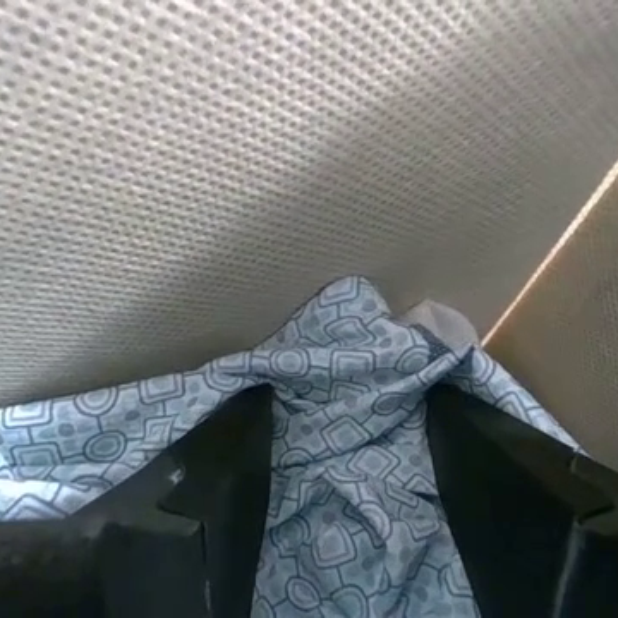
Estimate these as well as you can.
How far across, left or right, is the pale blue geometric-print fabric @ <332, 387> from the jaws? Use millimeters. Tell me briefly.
It comes to 5 millimeters left.

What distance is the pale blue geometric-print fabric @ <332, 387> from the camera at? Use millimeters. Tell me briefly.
Estimated at 103 millimeters.

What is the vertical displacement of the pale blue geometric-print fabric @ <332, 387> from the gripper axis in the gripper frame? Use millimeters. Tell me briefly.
The pale blue geometric-print fabric @ <332, 387> is 6 millimeters up.

